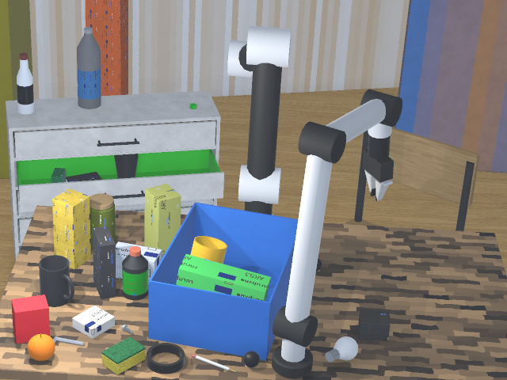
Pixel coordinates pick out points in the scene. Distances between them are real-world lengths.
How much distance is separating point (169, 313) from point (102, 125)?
1678mm

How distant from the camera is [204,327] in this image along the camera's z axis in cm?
287.9

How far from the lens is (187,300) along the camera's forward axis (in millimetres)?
2853

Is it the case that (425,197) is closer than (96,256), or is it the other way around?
(96,256)

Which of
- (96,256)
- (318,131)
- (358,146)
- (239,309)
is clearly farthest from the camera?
(358,146)

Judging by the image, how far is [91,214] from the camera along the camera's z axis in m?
3.219

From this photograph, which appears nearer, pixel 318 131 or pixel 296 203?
pixel 318 131

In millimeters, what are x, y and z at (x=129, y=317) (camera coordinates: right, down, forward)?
(-315, 323, 3010)

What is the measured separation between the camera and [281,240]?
10.435ft

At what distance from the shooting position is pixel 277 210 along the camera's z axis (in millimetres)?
5187

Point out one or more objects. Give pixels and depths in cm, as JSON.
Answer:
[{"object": "sponge", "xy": [123, 355], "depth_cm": 281.0}]

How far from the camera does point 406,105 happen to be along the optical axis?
5449 millimetres

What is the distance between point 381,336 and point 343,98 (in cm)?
338.5

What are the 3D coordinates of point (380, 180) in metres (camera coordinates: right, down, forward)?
(0.317, -0.025, 2.961)

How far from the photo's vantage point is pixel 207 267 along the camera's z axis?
290.9cm

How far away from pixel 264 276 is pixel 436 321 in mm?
485

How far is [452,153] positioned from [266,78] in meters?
1.011

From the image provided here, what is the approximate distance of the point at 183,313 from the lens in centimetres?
287.4
